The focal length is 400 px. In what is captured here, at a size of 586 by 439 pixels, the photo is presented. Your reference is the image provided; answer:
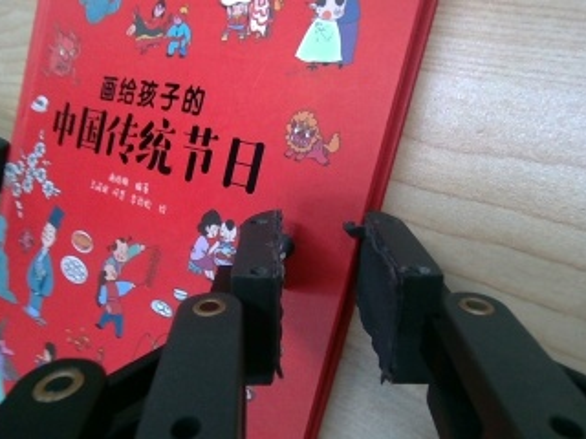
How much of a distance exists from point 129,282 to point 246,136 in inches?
2.86

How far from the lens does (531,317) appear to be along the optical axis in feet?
0.319

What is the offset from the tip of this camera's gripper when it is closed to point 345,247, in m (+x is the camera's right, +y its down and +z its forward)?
(0.005, 0.000, -0.016)

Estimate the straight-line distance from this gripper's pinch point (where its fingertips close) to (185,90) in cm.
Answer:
7.6

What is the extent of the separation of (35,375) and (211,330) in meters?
0.025

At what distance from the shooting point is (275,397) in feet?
0.342

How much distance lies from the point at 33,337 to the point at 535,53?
8.49 inches

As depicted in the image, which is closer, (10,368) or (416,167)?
(416,167)

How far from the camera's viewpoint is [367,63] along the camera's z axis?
0.114m

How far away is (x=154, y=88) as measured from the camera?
0.489 feet

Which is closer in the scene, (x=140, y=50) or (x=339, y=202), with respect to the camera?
(x=339, y=202)

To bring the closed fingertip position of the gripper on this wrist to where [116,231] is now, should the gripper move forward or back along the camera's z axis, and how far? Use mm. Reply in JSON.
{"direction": "forward", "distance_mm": 42}

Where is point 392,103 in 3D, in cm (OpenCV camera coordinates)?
(2.8, -3.2, 11.1)

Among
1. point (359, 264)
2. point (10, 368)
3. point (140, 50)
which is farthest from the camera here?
point (10, 368)

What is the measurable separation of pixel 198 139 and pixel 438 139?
79 mm

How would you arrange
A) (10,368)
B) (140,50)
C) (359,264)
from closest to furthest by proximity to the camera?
(359,264), (140,50), (10,368)

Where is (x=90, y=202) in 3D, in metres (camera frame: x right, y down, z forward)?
(-0.083, -0.007, 0.162)

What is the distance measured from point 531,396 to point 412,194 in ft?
0.224

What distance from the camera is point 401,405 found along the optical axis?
0.359ft

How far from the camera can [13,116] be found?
0.691 feet

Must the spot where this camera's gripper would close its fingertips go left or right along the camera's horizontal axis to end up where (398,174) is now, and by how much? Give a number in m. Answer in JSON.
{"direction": "right", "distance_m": 0.023}

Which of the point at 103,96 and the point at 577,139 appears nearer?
the point at 577,139

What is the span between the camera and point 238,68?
13.3cm

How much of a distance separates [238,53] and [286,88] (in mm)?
23

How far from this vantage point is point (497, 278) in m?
0.101

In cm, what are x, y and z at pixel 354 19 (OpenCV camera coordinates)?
(1.8, -5.8, 11.6)

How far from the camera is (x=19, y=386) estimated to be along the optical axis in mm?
54
